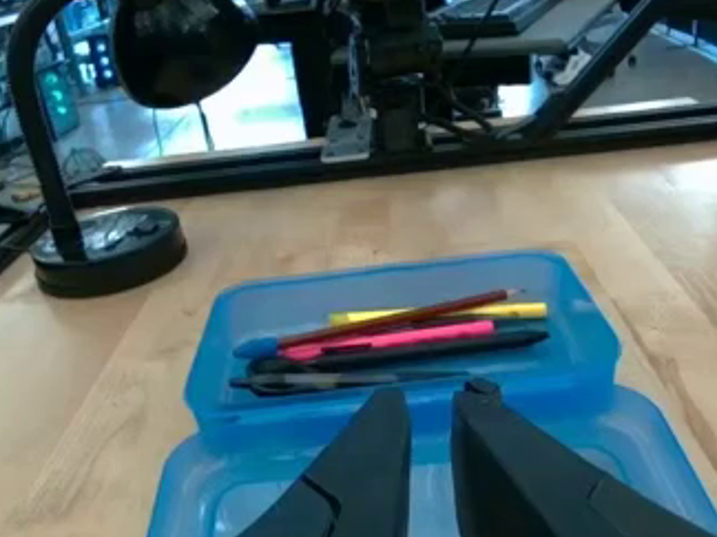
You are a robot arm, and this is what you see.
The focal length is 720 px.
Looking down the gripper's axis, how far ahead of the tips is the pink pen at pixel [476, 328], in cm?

29 cm

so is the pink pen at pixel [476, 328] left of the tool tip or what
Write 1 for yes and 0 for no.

0

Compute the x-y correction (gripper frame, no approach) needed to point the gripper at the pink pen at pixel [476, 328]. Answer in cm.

right by 6 cm, down by 11 cm

